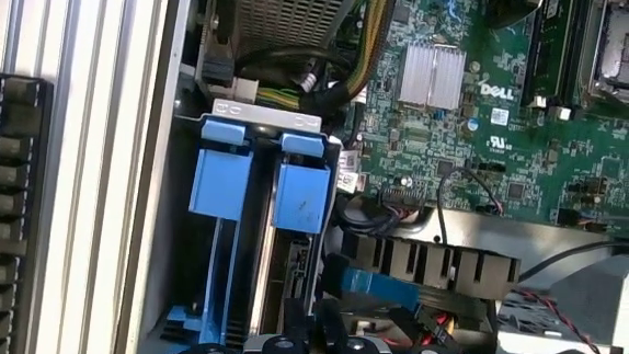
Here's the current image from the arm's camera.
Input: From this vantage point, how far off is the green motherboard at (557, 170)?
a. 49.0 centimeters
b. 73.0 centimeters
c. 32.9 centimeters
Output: c. 32.9 centimeters
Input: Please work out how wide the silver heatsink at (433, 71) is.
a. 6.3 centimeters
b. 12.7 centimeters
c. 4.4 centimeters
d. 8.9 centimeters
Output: c. 4.4 centimeters
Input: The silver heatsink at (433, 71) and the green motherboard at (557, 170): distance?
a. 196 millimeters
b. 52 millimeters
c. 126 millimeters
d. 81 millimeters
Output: c. 126 millimeters
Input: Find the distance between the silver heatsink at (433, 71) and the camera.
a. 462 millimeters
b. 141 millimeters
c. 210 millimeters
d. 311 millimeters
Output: d. 311 millimeters
